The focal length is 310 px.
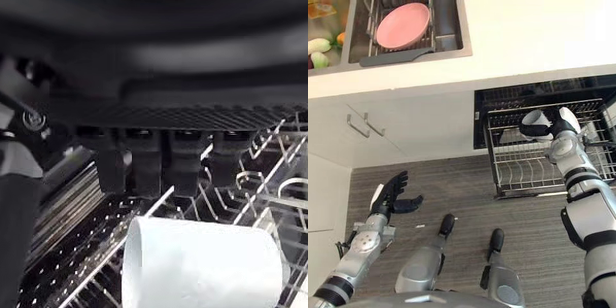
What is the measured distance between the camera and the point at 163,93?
69mm

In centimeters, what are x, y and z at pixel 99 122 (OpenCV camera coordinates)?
(-1.4, -0.8, 8.1)

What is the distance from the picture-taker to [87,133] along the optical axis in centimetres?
11.1

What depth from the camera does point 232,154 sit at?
0.444 feet

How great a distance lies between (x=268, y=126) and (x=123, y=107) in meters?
0.04

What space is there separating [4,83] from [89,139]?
0.05 m

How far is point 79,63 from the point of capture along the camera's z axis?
6.2 centimetres

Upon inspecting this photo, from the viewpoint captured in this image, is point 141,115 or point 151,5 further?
point 141,115

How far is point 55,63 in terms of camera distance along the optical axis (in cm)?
6.3

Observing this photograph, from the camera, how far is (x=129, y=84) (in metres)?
0.07

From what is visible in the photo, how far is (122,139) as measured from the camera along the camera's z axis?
118 millimetres

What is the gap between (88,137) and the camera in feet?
0.37

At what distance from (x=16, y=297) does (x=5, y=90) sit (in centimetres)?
6.4

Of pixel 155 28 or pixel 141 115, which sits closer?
pixel 155 28

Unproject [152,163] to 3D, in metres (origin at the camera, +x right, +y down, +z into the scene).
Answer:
(-0.001, 0.004, 0.133)

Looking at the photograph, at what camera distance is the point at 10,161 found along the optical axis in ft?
0.29

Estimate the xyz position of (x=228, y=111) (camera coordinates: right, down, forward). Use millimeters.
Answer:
(19, -11, 78)

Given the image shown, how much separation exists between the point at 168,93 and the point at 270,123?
1.31 inches

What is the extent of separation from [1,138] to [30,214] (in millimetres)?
22
